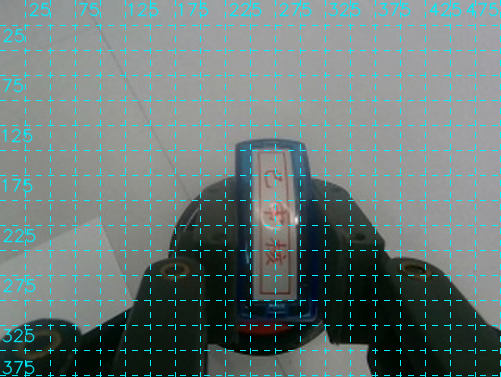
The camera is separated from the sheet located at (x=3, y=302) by 14.7 cm.
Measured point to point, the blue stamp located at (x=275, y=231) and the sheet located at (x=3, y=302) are 12.4 cm apart.
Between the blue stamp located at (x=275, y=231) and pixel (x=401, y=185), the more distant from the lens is pixel (x=401, y=185).
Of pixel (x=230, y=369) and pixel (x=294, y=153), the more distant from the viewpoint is pixel (x=230, y=369).
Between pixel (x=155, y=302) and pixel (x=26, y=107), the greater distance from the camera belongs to pixel (x=26, y=107).
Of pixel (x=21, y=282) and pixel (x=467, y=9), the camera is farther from pixel (x=467, y=9).
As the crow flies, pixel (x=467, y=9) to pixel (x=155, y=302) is 22.5 cm.
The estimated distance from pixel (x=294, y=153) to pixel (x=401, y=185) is 8.4 cm.
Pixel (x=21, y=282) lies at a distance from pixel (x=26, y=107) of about 8.6 cm.
